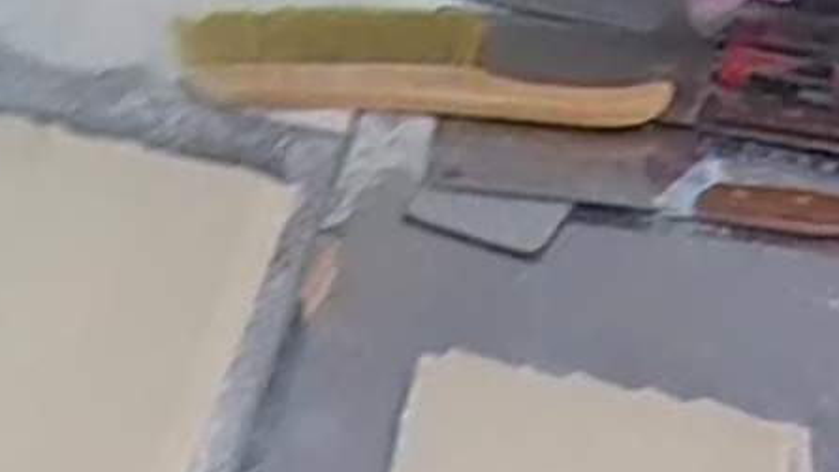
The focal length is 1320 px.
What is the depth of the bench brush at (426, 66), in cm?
95.4
